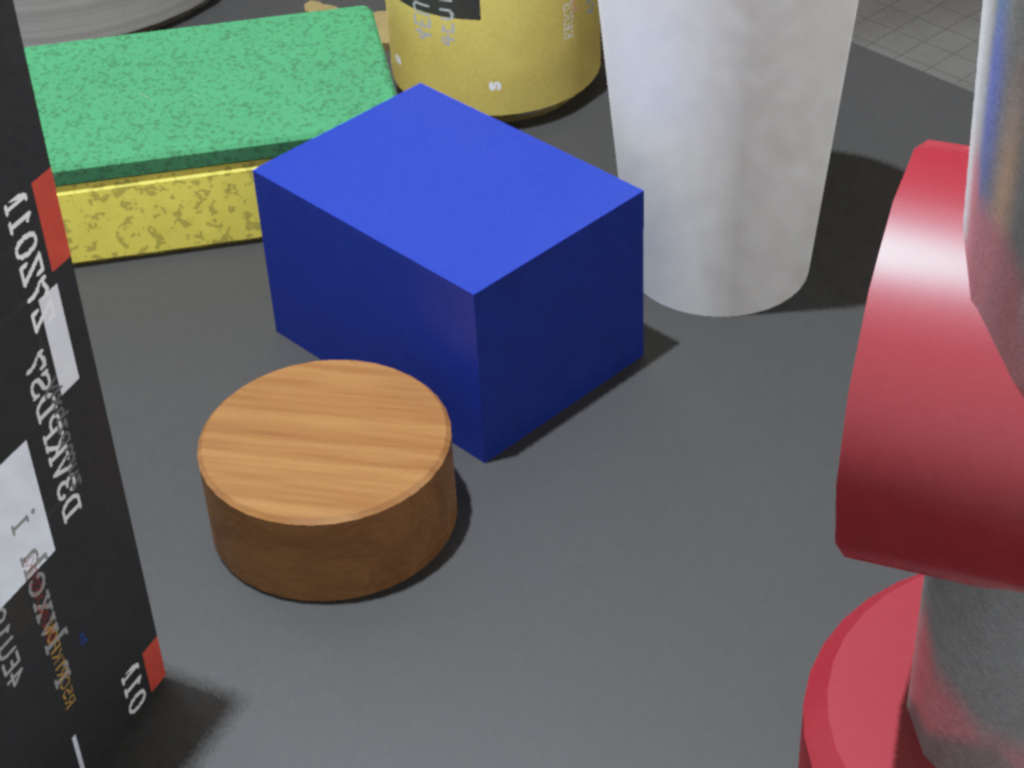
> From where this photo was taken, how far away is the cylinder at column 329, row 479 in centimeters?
40.0
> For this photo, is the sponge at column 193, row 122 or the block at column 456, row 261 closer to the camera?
block
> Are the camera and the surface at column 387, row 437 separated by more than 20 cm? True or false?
true
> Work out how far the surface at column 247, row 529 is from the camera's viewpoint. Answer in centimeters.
39.7
